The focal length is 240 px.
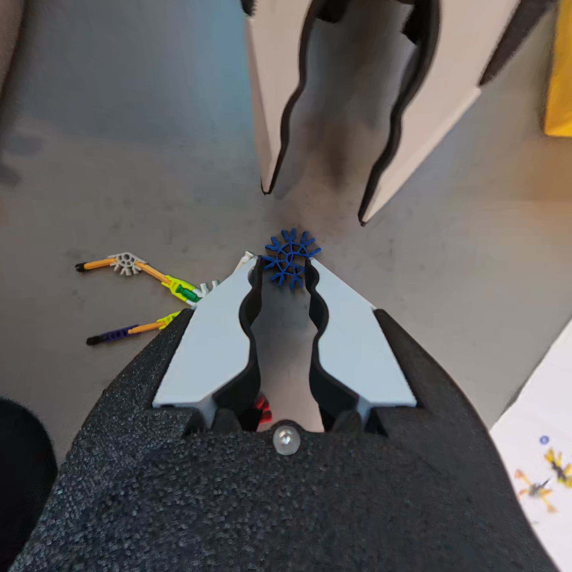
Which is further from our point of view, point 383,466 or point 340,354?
point 340,354

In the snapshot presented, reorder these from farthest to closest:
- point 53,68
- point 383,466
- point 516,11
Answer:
point 53,68 → point 516,11 → point 383,466

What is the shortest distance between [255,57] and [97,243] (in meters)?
0.140

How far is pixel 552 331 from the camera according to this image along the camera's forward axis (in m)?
0.163

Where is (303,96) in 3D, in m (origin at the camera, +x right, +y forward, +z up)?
(0.011, 0.149, 0.117)

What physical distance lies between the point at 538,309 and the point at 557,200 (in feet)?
0.236

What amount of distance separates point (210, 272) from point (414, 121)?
13.1 cm

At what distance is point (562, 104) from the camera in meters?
0.131

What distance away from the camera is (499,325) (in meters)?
0.162

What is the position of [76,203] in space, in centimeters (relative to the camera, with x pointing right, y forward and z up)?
(-13.3, 15.2, 5.2)

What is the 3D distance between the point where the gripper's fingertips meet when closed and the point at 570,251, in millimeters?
188

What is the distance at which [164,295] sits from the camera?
158mm

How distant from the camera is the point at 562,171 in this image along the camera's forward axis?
154 mm

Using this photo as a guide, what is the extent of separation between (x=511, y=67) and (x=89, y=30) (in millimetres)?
258

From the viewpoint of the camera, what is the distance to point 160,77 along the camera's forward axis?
0.147 metres

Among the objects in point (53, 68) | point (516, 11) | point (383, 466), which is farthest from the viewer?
point (53, 68)

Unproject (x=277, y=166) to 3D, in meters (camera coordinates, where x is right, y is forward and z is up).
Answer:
(-0.004, 0.118, 0.058)

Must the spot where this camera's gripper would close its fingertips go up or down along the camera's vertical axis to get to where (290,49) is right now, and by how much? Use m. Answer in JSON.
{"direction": "up", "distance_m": 0.070}

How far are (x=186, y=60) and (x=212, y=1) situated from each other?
3.7cm

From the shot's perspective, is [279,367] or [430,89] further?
[279,367]

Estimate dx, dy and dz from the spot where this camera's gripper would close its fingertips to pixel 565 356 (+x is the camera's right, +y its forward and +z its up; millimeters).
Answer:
(191, 12, -62)

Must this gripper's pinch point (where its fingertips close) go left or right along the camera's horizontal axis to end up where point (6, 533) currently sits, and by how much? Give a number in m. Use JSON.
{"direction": "left", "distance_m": 0.176}

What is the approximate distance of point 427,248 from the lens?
15.8cm

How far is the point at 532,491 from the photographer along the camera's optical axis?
172 millimetres

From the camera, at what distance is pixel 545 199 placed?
0.156 meters

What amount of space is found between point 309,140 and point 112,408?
0.536 ft

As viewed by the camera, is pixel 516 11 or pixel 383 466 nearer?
pixel 383 466
